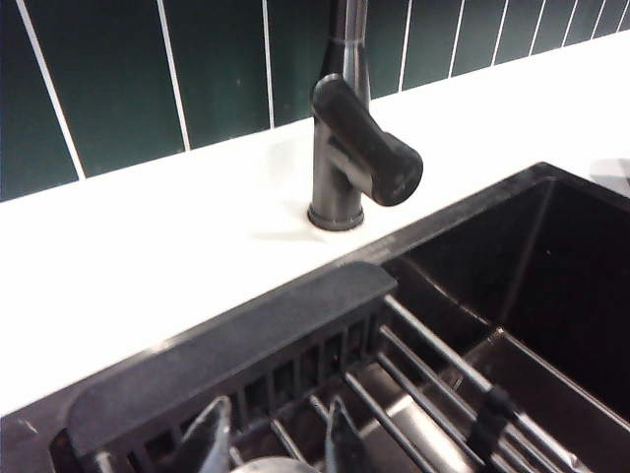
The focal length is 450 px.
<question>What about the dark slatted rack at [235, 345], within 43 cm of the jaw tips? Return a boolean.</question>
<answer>true</answer>
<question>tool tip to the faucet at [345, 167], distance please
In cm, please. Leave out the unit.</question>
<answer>23.5</answer>
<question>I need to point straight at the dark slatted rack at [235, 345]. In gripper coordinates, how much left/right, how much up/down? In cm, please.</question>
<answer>4.4 left; 10.5 down</answer>
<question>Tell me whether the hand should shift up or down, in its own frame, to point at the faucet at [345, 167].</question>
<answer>down</answer>
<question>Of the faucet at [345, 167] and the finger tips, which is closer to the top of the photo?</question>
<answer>the faucet at [345, 167]</answer>
